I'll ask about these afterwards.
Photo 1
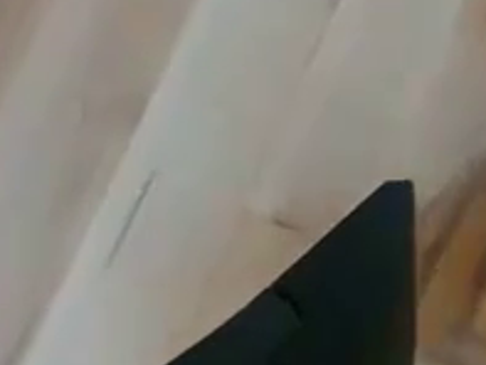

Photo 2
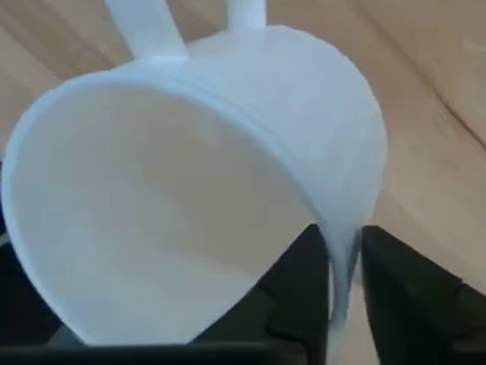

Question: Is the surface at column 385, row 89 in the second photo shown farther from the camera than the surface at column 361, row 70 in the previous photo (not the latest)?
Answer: nope

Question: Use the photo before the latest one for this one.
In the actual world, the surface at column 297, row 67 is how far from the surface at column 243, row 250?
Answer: about 6.8 centimeters

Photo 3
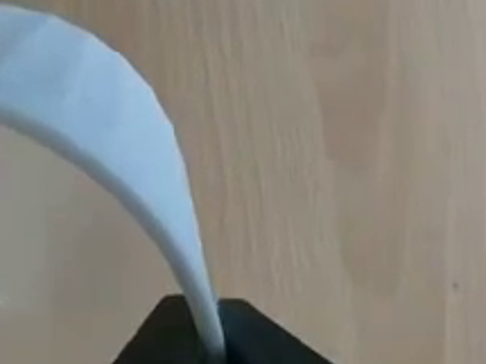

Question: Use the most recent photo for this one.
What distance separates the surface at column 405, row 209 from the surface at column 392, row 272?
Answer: about 2.4 centimeters

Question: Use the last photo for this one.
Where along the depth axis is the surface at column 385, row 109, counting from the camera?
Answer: about 28.1 centimeters

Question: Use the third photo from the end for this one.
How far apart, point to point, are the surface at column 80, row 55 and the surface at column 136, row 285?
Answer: about 8.2 centimeters

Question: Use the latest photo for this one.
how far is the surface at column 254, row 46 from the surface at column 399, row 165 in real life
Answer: about 7.0 centimeters

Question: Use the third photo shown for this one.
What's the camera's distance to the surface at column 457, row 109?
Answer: about 29.2 centimeters

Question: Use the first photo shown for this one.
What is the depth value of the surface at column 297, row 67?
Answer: about 29.6 centimeters

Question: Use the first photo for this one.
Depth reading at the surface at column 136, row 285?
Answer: about 29.5 centimeters

